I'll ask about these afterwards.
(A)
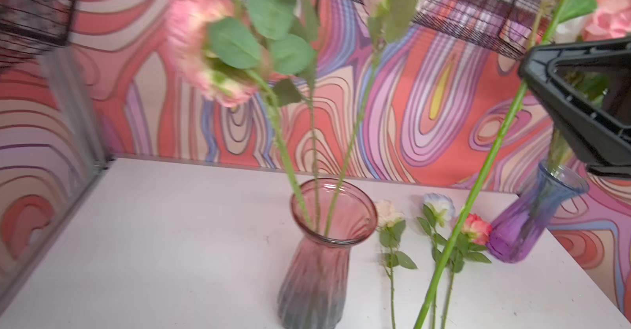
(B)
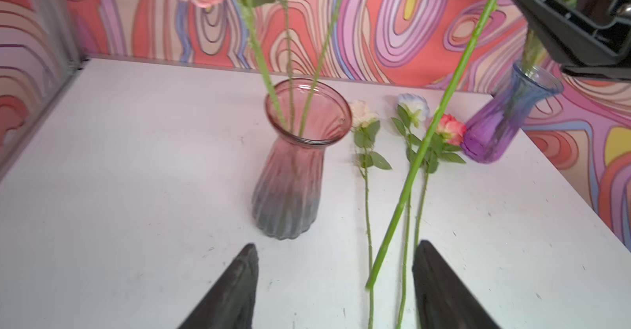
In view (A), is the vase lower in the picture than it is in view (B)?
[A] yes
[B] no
[A]
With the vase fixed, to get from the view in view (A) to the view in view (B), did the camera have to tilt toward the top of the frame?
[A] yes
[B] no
[B]
